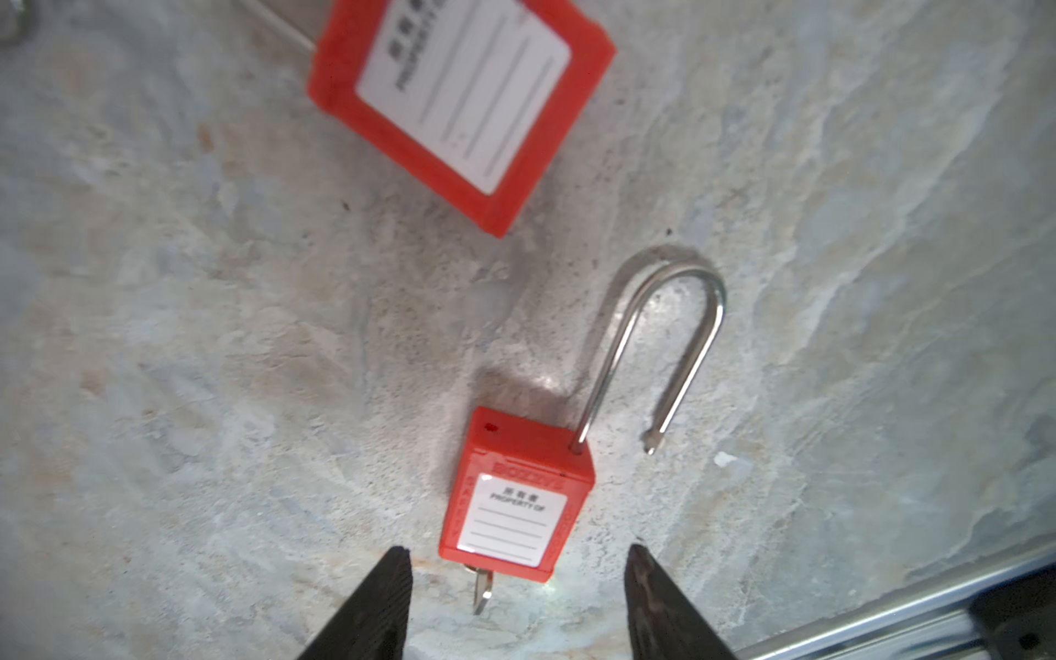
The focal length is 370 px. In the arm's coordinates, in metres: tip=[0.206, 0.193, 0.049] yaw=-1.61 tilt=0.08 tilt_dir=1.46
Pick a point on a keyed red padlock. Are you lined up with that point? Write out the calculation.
Keyed red padlock: pixel (526, 466)
Going straight down, the gripper lands at: (510, 505)
Gap right in the image ≈ 0.004 m
Gap up in the image ≈ 0.015 m
Image right, in the arm's axes = (cos(yaw), sin(yaw)) = (cos(-1.61), sin(-1.61)) = (-0.039, -0.999)
Image up, in the arm's axes = (-sin(yaw), cos(yaw)) = (0.999, -0.039)
Move = gap right * image right + gap up * image up = 0.004 * (-0.039, -0.999) + 0.015 * (0.999, -0.039) = (0.015, -0.005) m
Target = tip + move = (0.206, 0.193) + (0.015, -0.005) = (0.221, 0.188) m
Distance to move = sqrt(0.015^2 + (-0.005)^2) = 0.016 m
Lined up (within 0.02 m)? 0.016 < 0.02, so yes
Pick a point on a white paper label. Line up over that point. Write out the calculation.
White paper label: pixel (467, 62)
Going straight down, the gripper lands at: (510, 505)
Gap right in the image ≈ -0.009 m
Gap up in the image ≈ 0.102 m
Image right, in the arm's axes = (cos(yaw), sin(yaw)) = (cos(-1.61), sin(-1.61)) = (-0.039, -0.999)
Image up, in the arm's axes = (-sin(yaw), cos(yaw)) = (0.999, -0.039)
Move = gap right * image right + gap up * image up = -0.009 * (-0.039, -0.999) + 0.102 * (0.999, -0.039) = (0.102, 0.005) m
Target = tip + move = (0.206, 0.193) + (0.102, 0.005) = (0.308, 0.198) m
Distance to move = sqrt(0.102^2 + 0.005^2) = 0.102 m
Lined up before moving (within 0.02 m)? 0.102 >= 0.02, so no
